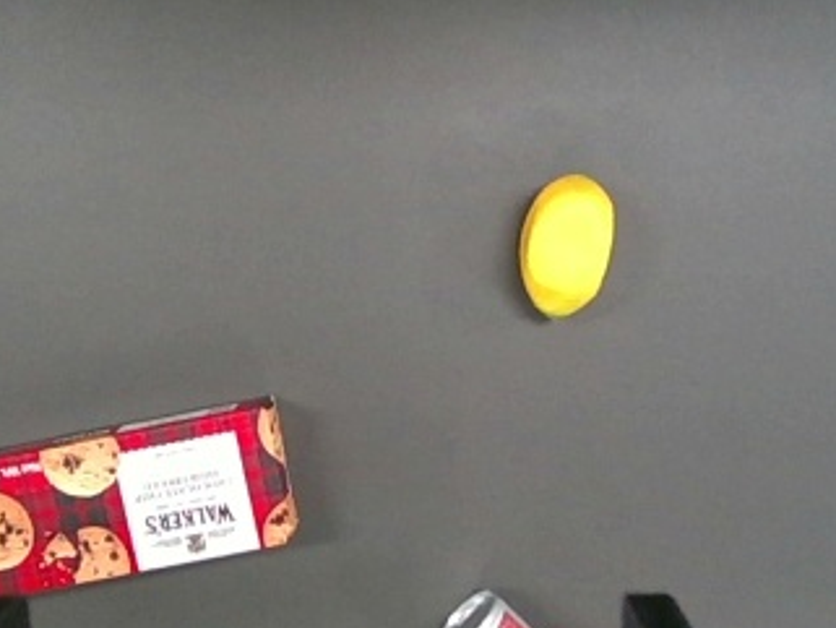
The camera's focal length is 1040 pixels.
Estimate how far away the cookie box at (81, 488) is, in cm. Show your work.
Actual size ≈ 8.2 cm
Edges: (71, 436), (99, 580)
Apparent size = √((99 - 71)² + (580 - 436)²) = 147 px
Depth = focal length · actual size / apparent size = 1040 · 8.2 / 147 = 58.0 cm
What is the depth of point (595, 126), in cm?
58.5
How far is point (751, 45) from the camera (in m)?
0.584
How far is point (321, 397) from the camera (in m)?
0.599
